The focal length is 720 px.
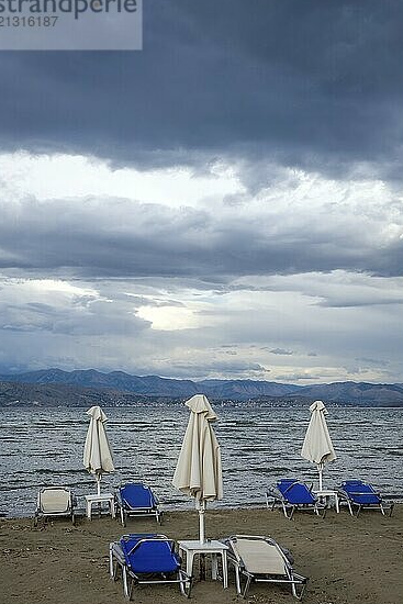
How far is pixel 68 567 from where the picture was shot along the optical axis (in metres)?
11.4

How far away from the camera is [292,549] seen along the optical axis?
12.9 metres

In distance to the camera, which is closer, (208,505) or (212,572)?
(212,572)

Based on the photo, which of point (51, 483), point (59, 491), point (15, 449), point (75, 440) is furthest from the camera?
point (75, 440)

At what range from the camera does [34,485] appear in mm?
26112

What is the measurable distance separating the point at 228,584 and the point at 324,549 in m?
3.10

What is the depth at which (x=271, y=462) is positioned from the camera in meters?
35.4

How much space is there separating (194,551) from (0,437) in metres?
51.6

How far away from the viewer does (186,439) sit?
35.6 feet

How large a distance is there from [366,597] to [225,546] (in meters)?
2.05

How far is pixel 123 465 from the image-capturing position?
3451 cm

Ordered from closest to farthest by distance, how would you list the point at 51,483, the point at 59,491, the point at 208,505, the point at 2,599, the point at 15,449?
the point at 2,599
the point at 59,491
the point at 208,505
the point at 51,483
the point at 15,449

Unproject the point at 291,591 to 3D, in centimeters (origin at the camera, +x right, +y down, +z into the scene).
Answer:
(126, 404, 1009)

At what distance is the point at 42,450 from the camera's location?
43.7 meters

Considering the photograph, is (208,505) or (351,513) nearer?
(351,513)

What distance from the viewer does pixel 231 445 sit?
48.8m

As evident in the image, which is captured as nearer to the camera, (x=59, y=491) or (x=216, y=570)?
(x=216, y=570)

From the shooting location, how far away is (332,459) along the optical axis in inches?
696

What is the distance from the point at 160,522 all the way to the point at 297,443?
37.5m

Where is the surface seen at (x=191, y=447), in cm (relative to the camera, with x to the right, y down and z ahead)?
(-15, 216, 1070)

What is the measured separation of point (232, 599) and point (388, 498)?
14.5 metres

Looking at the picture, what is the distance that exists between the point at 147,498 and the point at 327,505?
444 centimetres

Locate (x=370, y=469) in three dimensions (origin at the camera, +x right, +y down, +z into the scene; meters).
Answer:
(7.70, 7.64, 32.96)
